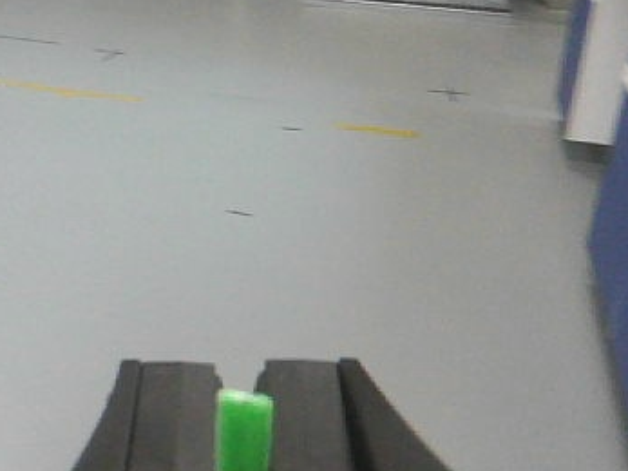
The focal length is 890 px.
Point column 158, row 111 to point column 71, row 307, how far (metres)?
1.12
what depth is point column 109, row 214 at
Use metres.
2.27
With point column 71, row 307 as zero, what's the depth of point column 80, row 151 (metres)?
0.67
Between point column 625, row 325 and point column 158, row 111, which is nearer the lens?
point column 625, row 325
So how far away from us is point column 232, row 49 in this picture (metres)?
3.47
Can you measure point column 625, row 325 to point column 109, row 214 (metres)?
1.24
How far are point column 232, row 49 and point column 542, row 122 from each other (metres)?
1.21
Say the depth of point column 542, row 122. Use metres.
3.07
